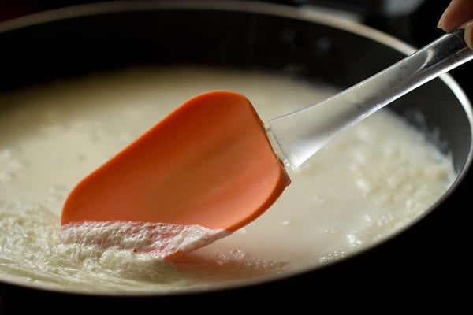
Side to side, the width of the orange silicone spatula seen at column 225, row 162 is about 5 centimeters.
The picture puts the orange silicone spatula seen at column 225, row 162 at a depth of 36 centimeters.
